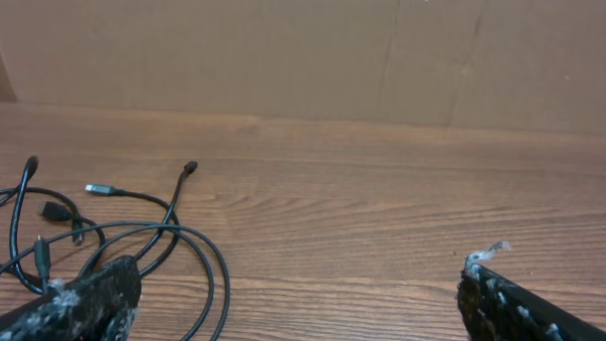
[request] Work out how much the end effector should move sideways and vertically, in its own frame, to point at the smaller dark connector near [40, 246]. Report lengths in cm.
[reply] 20.7cm to the left, 10.0cm down
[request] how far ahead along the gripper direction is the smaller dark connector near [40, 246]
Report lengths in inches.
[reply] About 5.0in
